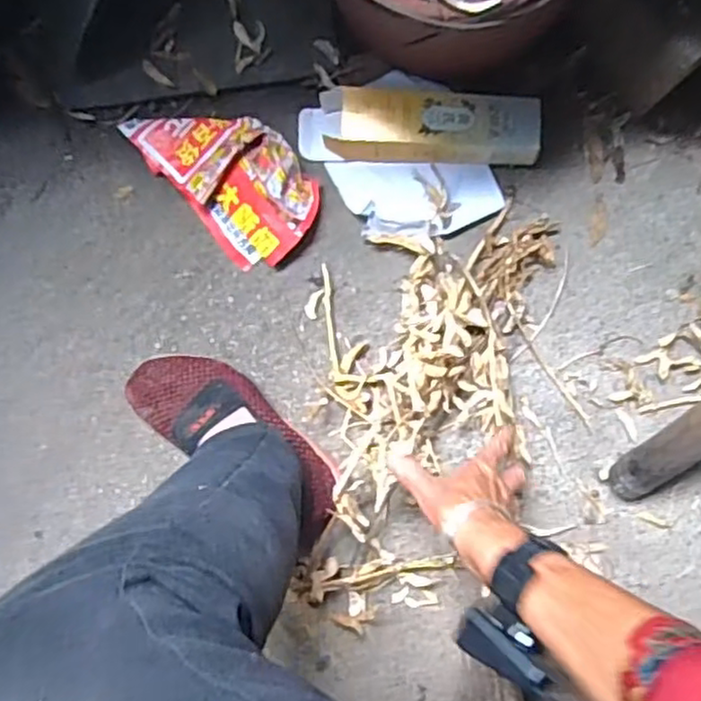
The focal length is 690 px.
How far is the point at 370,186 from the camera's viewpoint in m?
0.710

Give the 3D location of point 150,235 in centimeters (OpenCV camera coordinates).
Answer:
(-19.9, -11.4, 73.9)

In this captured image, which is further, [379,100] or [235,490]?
[379,100]

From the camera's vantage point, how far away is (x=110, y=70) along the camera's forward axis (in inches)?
28.63

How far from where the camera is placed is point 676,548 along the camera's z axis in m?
0.682

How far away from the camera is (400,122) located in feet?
2.244

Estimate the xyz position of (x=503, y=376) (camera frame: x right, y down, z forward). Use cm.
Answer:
(15.2, 2.6, 66.8)

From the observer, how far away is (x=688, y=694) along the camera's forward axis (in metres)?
0.290

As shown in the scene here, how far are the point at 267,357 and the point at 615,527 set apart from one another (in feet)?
1.321

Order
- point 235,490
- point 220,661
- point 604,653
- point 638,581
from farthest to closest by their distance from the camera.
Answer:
point 638,581
point 235,490
point 604,653
point 220,661

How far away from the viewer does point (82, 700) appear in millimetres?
265

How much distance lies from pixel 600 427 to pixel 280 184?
0.402m

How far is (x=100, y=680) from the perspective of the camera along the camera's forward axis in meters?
0.274

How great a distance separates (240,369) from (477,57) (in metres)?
0.392

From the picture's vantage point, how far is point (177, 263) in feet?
2.416

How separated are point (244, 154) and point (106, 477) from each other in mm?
350

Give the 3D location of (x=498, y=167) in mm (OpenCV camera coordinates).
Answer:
(153, -187, 709)

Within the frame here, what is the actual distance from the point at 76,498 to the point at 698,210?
2.304 feet

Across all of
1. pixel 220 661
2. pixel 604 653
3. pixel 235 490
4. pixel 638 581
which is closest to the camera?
pixel 220 661

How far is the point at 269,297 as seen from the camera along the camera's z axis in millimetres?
725

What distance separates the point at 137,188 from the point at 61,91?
0.114 meters

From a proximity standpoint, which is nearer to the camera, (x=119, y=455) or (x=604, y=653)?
(x=604, y=653)

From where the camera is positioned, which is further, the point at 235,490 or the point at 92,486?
the point at 92,486
